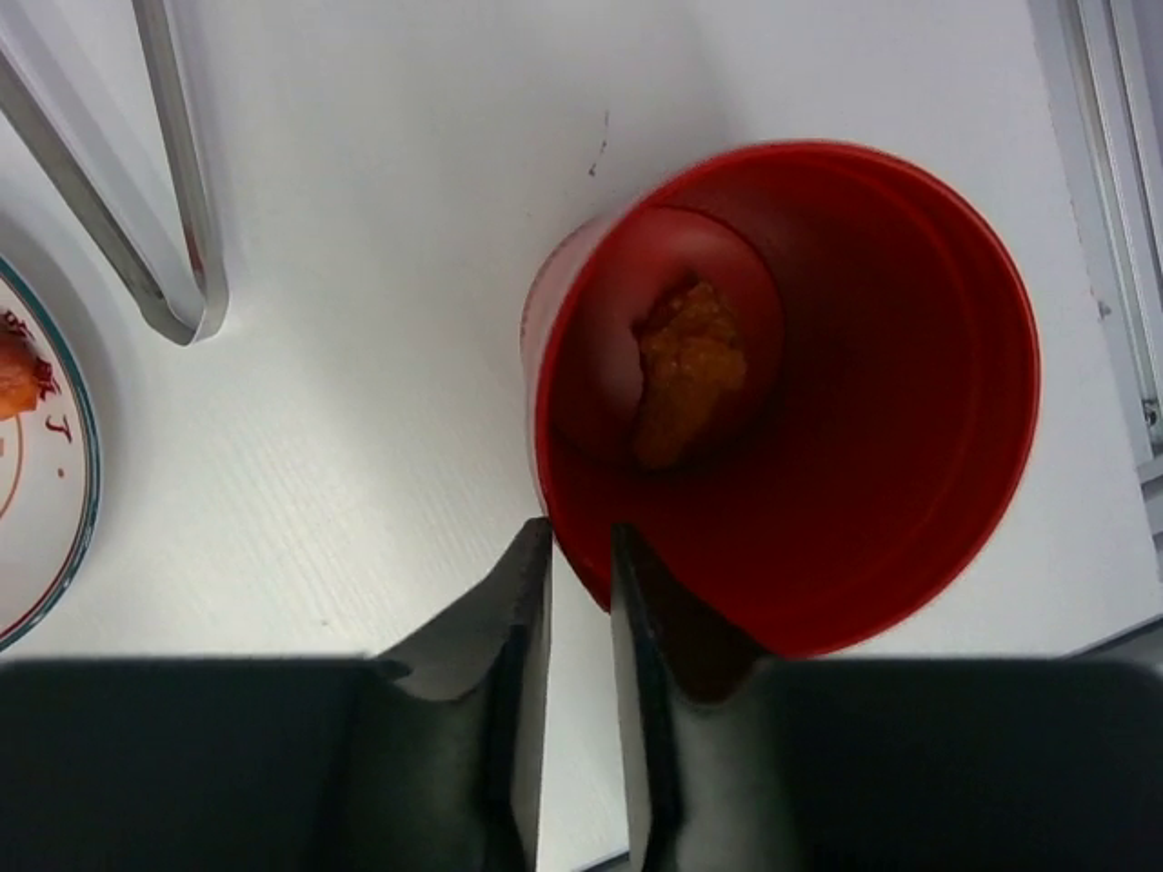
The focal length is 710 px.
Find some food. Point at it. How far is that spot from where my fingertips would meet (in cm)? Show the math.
Where the fingertips would meet: pixel (580, 536), depth ≈ 14.9 cm
Food: pixel (687, 340), depth ≈ 24.6 cm
Forward = object depth − fingertip depth = 24.6 − 14.9 = 9.7 cm
Right of the fingertips ≈ 3.6 cm
Down from the fingertips ≈ -5.5 cm
Total distance = √(forward² + right² + down²) = √(9.7² + 3.6² + (-5.5)²) = 11.7 cm
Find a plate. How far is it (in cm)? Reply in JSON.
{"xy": [49, 455], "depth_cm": 26.4}
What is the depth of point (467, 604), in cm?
9.8
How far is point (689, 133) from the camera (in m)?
0.267
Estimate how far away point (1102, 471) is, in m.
0.320
